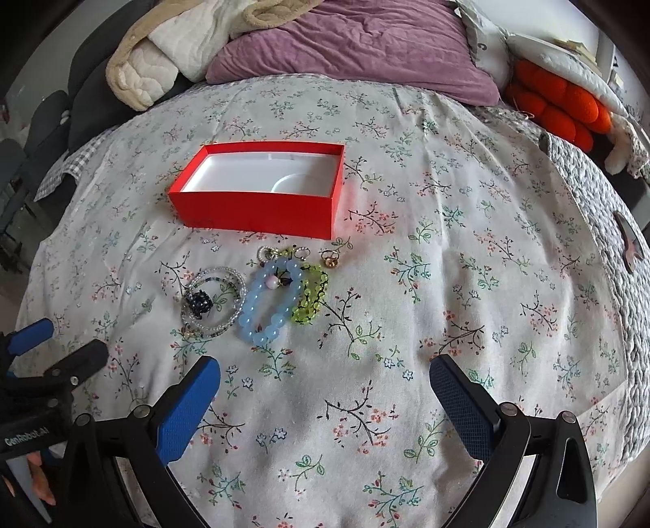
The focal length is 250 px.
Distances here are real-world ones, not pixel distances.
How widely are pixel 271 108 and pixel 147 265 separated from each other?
329 mm

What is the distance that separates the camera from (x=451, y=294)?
21.6 cm

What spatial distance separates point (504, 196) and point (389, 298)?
10.31 inches

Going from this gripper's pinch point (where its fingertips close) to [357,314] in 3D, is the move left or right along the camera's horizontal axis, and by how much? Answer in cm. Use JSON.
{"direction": "right", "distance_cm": 2.5}

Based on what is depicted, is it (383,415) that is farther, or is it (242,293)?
(242,293)

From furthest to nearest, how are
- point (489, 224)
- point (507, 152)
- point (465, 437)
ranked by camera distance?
point (507, 152) > point (489, 224) > point (465, 437)

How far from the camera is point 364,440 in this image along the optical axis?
154 mm

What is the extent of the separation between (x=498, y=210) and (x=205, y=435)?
40.9 centimetres

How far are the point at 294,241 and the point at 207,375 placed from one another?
178mm

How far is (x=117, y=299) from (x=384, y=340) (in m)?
0.287

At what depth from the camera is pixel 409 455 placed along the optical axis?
0.146m

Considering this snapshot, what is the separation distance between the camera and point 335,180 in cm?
21.2

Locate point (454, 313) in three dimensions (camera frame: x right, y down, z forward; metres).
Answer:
(0.116, 0.025, 0.204)

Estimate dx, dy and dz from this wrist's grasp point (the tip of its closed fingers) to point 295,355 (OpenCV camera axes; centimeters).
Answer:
(-2.5, 1.8, 6.1)

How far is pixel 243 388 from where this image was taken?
17.4cm

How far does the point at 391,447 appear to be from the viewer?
0.151 meters

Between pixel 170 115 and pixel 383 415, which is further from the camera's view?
pixel 170 115

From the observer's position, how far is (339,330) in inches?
7.80

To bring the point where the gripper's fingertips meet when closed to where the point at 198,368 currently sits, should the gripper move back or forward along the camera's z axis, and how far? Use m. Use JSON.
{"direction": "back", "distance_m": 0.038}

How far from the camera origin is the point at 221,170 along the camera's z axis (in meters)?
0.257

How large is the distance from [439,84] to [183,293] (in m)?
0.717

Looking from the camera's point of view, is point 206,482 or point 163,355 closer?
point 206,482

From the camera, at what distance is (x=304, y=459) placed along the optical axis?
0.476ft

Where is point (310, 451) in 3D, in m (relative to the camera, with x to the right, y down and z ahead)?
(-0.011, 0.116, 0.148)

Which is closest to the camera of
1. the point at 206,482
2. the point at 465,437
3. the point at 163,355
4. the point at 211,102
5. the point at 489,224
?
the point at 465,437

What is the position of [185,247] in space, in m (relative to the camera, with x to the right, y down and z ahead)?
(-0.153, -0.042, 0.241)

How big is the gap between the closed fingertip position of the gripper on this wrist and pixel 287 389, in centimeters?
6.6
